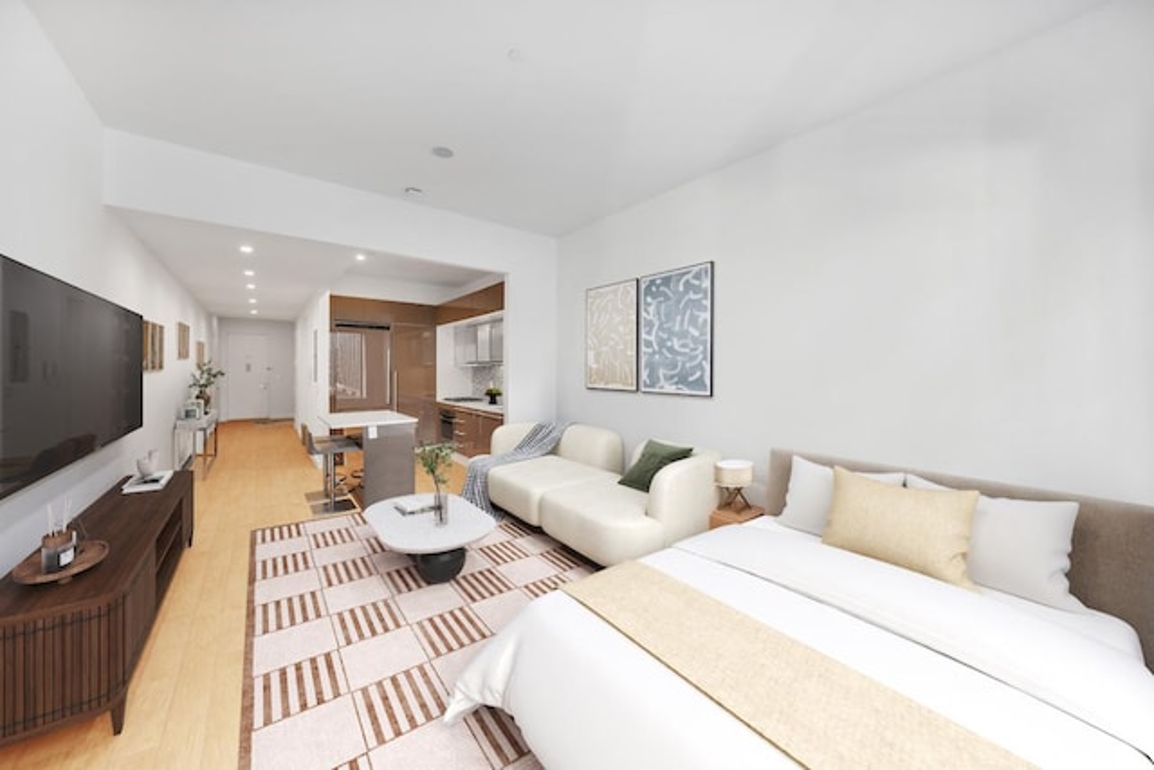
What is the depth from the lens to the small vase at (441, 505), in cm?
299.0
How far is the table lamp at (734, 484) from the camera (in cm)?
286.1
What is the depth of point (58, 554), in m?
1.684
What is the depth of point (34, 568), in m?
1.692
